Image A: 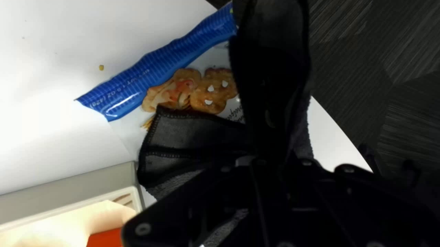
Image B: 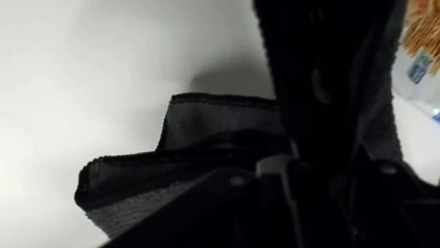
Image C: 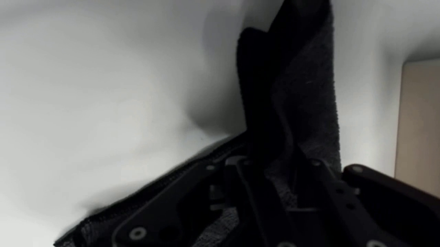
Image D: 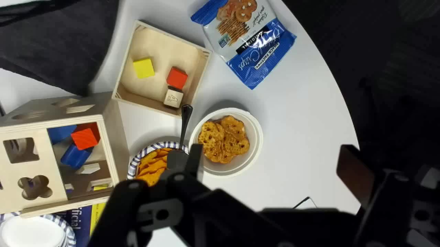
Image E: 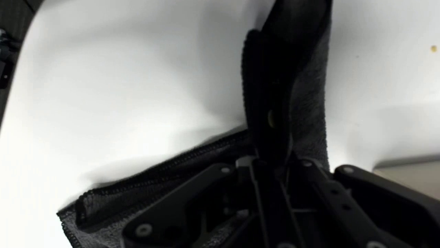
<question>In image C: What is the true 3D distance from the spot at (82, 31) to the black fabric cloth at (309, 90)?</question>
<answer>Close to 0.136 m.</answer>
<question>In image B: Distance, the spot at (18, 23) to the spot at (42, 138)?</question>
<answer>~0.087 m</answer>
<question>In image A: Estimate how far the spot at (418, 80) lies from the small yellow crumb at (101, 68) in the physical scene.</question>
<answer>1.592 m or so.</answer>
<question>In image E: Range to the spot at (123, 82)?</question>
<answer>0.175 m.</answer>
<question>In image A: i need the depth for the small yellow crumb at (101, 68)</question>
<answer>It's about 0.207 m away.</answer>
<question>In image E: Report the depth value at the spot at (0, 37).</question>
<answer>Approximately 0.166 m.</answer>
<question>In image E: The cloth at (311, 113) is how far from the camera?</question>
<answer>About 0.157 m from the camera.</answer>
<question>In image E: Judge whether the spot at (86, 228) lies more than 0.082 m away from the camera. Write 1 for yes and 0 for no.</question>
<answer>1</answer>
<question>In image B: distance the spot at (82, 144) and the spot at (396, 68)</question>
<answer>My estimate is 0.249 m.</answer>
